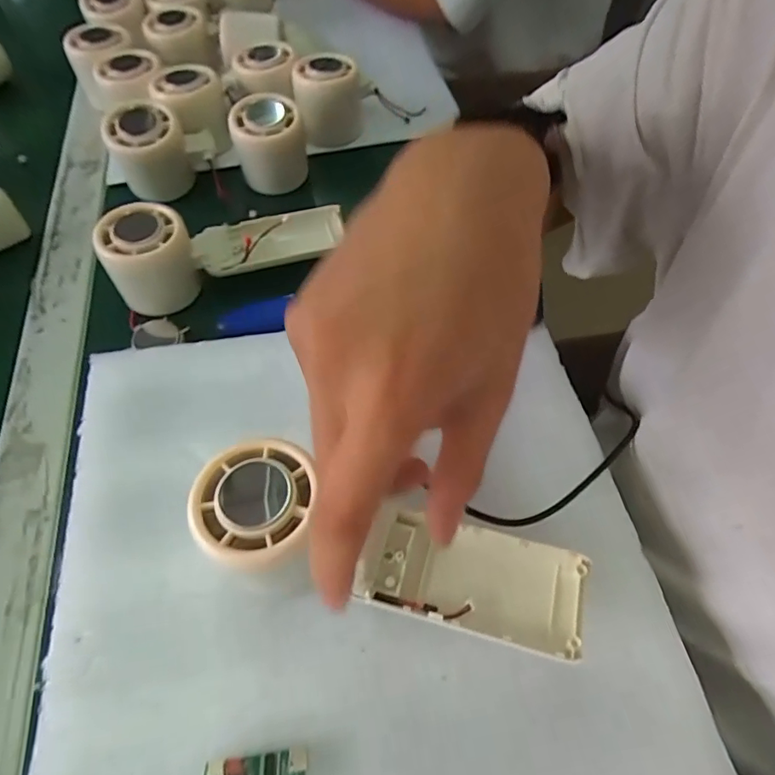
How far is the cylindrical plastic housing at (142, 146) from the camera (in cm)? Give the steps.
Edge pixels: (127, 104), (175, 200)
True size ~ 8.4 cm
Size in pixels = sqrt((175 - 127)**2 + (200 - 104)**2) = 107 px
Focal length ~ 520 px
Depth = focal length * true size / size in pixels = 520 * 8.4 / 107 = 40.8 cm
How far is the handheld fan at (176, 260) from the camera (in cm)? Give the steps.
Edge pixels: (92, 240), (338, 243)
True size ~ 17.1 cm
Size in pixels = sqrt((338 - 92)**2 + (243 - 240)**2) = 246 px
Depth = focal length * true size / size in pixels = 520 * 17.1 / 246 = 36.1 cm
